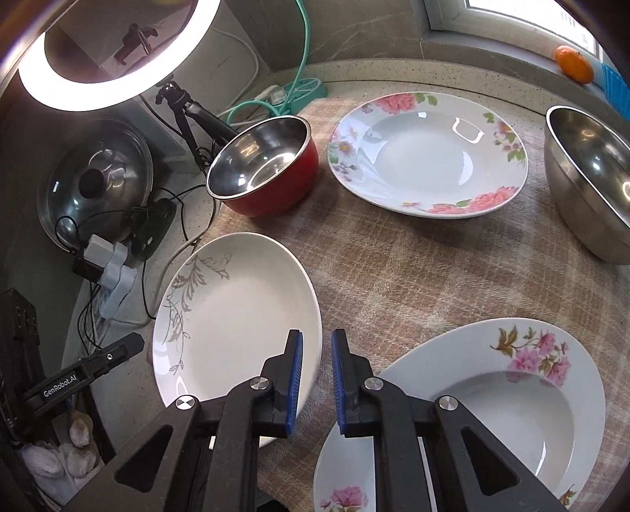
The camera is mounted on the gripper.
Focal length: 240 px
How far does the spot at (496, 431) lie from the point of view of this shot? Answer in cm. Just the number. 9.2
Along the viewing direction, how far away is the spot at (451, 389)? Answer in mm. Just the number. 108
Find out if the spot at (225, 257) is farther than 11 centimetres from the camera Yes.
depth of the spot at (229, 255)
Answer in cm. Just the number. 21.2
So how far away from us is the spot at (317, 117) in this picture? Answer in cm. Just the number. 28.4
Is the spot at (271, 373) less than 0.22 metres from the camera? Yes.
